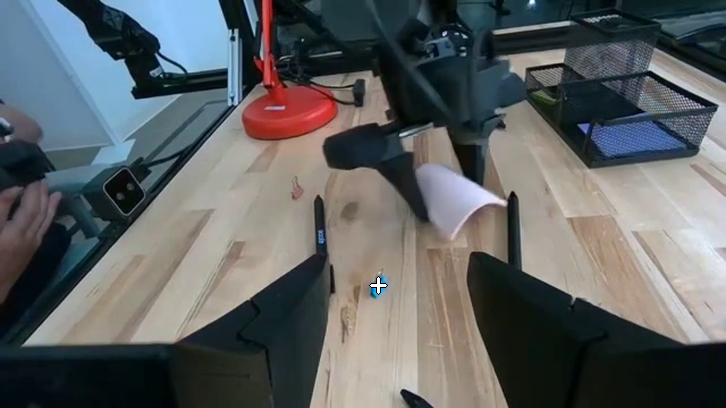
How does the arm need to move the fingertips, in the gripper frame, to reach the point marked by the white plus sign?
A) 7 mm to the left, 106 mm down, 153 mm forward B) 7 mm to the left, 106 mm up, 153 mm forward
A

